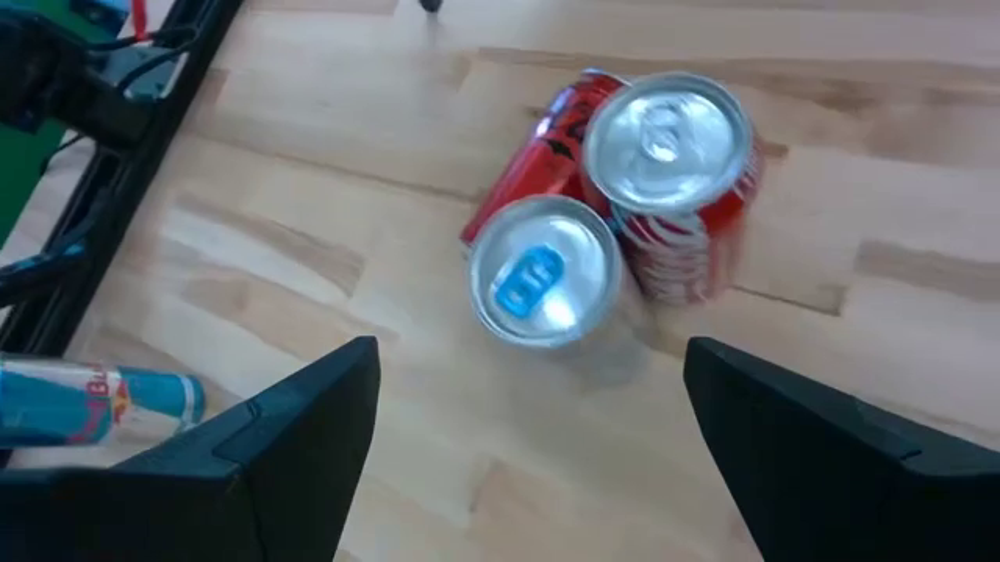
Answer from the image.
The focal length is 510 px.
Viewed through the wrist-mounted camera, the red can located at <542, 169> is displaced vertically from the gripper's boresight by 1.7 centimetres up.
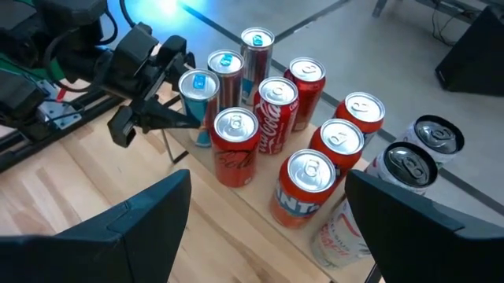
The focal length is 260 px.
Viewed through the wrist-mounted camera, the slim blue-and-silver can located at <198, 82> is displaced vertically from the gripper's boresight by 0.9 centimetres up.
